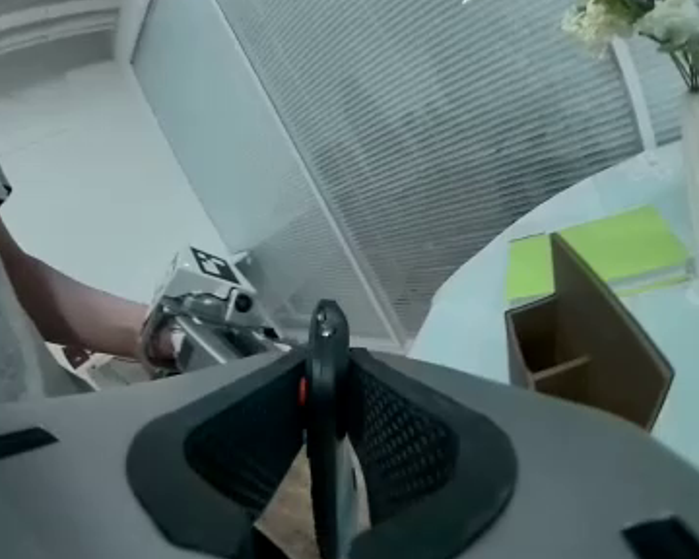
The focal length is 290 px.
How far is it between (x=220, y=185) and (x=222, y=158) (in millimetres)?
204

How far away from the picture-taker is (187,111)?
52.83 inches

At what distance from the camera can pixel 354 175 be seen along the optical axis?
3.410ft

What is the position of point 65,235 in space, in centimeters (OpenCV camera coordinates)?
(-178.4, -16.9, 138.0)

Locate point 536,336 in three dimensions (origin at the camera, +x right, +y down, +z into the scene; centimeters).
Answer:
(17.9, 6.2, 26.6)

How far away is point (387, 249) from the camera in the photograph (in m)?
1.18

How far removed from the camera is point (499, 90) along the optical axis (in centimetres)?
62.0

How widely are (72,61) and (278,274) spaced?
228.3 cm

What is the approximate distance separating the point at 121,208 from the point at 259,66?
1371mm

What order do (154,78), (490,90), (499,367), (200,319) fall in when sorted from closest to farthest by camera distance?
1. (200,319)
2. (499,367)
3. (490,90)
4. (154,78)

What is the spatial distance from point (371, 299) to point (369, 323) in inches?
7.85

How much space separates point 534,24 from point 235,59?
112.2 centimetres

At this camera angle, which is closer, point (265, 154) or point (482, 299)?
point (482, 299)

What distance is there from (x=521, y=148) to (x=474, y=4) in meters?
0.40

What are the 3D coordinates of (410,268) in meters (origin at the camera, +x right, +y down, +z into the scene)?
(0.245, -0.039, 1.178)

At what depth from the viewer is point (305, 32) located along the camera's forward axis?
759 mm

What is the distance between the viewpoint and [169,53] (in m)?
1.14

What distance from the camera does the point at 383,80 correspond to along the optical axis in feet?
2.49

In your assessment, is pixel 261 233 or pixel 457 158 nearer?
pixel 457 158

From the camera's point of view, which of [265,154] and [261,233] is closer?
[265,154]

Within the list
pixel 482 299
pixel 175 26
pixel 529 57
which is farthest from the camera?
pixel 175 26

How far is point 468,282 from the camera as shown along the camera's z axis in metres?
0.51

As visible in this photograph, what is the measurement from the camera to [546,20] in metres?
0.45
